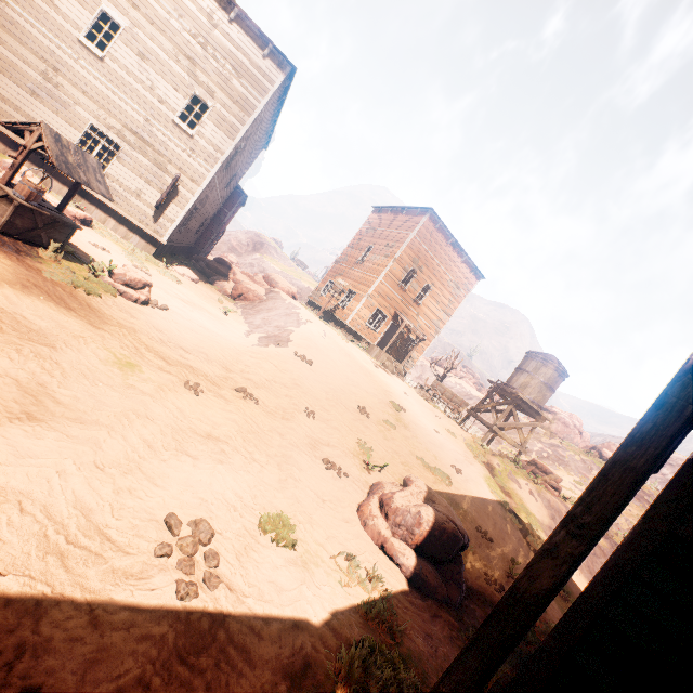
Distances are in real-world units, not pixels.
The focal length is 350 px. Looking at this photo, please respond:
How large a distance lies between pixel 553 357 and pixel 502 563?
14.2m

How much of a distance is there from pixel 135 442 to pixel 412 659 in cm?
422

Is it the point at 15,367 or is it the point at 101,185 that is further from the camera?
the point at 101,185

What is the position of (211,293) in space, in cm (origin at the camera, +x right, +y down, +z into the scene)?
(-739, -288, 1898)

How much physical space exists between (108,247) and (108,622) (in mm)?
13530

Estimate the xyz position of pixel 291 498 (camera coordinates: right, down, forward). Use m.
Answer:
(-0.89, 2.49, 5.66)

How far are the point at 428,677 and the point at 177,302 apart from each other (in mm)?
11727

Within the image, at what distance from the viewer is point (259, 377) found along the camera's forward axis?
32.7 feet

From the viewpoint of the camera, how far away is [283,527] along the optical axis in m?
4.46

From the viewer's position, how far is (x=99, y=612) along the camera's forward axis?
7.73ft

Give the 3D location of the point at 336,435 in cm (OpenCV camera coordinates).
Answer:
(-29, 250, 968)

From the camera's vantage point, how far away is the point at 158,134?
15.4 m

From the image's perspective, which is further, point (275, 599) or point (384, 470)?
point (384, 470)

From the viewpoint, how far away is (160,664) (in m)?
2.36

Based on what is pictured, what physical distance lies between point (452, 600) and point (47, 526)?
614cm

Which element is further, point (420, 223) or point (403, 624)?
point (420, 223)

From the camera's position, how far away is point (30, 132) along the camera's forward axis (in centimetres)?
724

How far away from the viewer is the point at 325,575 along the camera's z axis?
14.6 ft

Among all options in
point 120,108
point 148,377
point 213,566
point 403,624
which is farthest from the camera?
point 120,108

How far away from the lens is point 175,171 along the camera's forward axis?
15898 mm

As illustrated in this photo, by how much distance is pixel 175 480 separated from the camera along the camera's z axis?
4105 millimetres

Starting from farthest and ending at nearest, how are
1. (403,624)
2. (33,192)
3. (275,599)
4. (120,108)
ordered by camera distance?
1. (120,108)
2. (33,192)
3. (403,624)
4. (275,599)

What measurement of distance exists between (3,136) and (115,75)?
507cm
